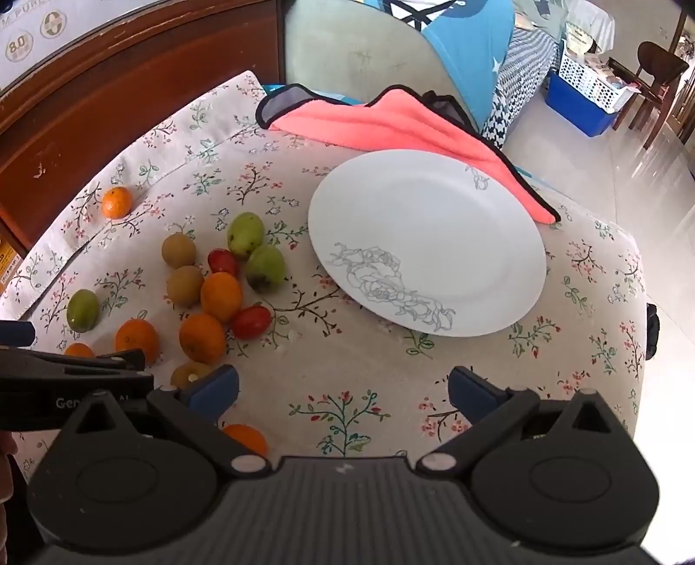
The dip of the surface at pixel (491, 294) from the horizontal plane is 18 deg.
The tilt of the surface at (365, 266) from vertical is 69 deg.
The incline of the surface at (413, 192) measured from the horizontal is 2 deg.
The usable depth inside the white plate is 1.3cm.
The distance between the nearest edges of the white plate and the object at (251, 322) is 4.9cm.
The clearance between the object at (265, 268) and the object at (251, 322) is 1.4cm.
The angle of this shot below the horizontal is 57 deg.
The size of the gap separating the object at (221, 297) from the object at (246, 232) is 2.6cm.
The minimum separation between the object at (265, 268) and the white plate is 2.6cm.
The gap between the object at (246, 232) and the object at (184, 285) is 2.8cm.
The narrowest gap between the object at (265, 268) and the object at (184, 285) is 3.2cm.
